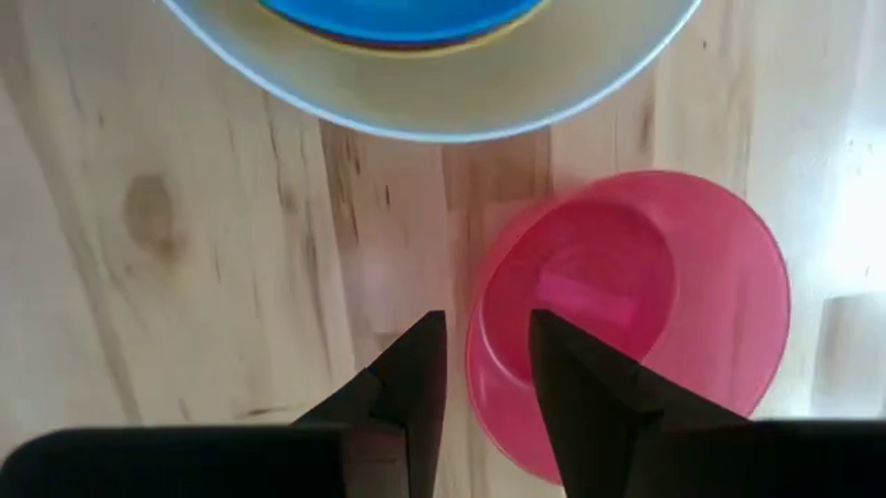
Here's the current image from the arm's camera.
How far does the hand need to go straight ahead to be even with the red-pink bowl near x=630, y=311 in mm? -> 67 mm
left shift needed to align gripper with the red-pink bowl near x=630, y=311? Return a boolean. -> False
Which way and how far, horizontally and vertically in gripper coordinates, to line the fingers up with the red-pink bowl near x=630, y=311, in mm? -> 63 mm right and 32 mm down
